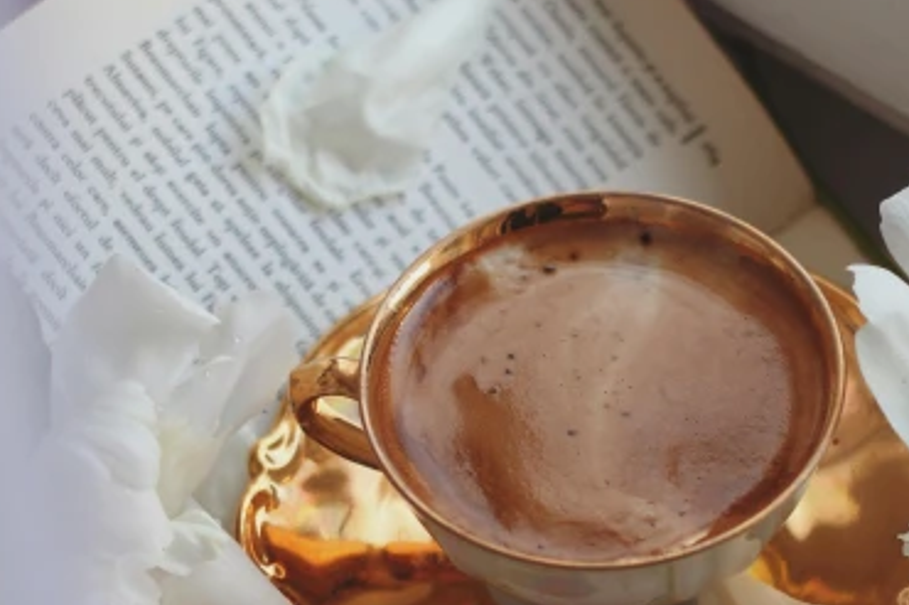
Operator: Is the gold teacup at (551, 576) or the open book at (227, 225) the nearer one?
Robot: The gold teacup.
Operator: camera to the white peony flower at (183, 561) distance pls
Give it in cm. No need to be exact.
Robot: 53 cm.
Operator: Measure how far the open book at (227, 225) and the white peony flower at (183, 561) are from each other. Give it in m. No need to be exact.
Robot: 0.10 m.
